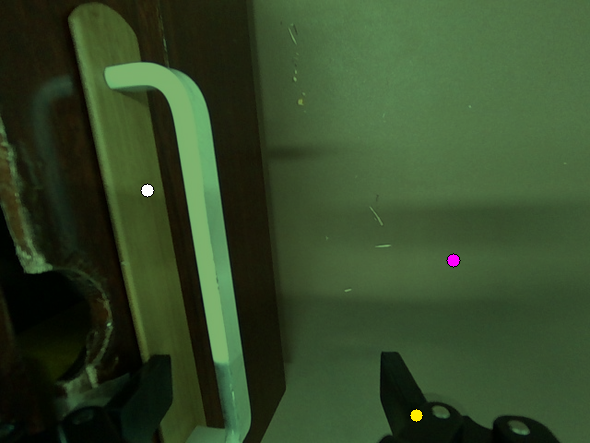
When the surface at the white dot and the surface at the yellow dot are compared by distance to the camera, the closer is the surface at the yellow dot.
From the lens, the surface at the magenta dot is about 26 cm away.
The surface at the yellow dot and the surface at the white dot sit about 12 cm from each other.
